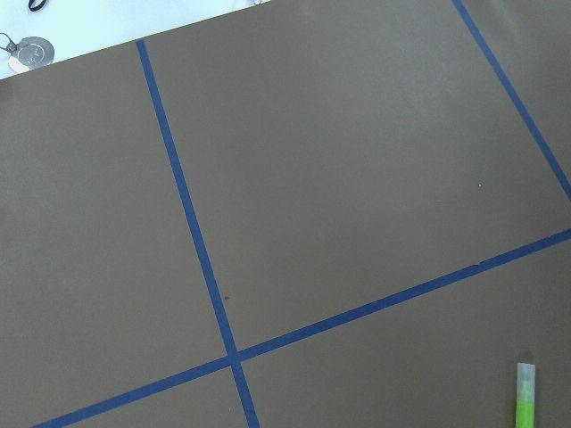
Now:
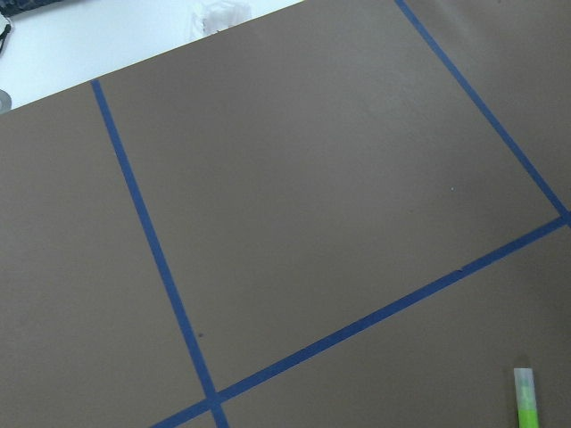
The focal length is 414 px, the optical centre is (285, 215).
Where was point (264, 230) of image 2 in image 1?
[293, 206]
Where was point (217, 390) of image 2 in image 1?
[238, 349]
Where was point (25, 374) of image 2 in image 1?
[60, 316]
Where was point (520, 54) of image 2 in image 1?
[564, 56]
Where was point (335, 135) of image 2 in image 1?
[371, 119]
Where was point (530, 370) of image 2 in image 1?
[533, 366]
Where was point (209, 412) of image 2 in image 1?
[229, 368]
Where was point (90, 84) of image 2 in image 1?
[135, 43]
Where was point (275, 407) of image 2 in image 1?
[289, 371]
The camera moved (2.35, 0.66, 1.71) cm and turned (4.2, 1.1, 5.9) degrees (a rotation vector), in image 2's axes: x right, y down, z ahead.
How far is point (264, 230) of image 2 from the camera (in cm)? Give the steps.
Same point in image 1: (293, 206)
Lens distortion: small
Without the rotation = (293, 206) rotated by (-4.2, -1.1, -5.9) degrees = (286, 236)
Disparity in x = 286 - 264 = 22 px
Pixels from centre = 286 - 285 = 1 px
Depth = (focal length * move right - pixels from centre * move ahead) / disparity = (414 * 2.35 - 1 * 1.71) / 22 = (972.9 - 1.71) / 22 = 971.19 / 22 = 44.1 cm
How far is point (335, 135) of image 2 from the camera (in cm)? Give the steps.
Same point in image 1: (371, 119)
Lens distortion: small
Without the rotation = (371, 119) rotated by (-4.2, -1.1, -5.9) degrees = (353, 143)
Disparity in x = 353 - 335 = 18 px
Pixels from centre = 353 - 285 = 68 px
Depth = (focal length * move right - pixels from centre * move ahead) / disparity = (414 * 2.35 - 68 * 1.71) / 18 = (972.9 - 116.28) / 18 = 856.62 / 18 = 47.6 cm
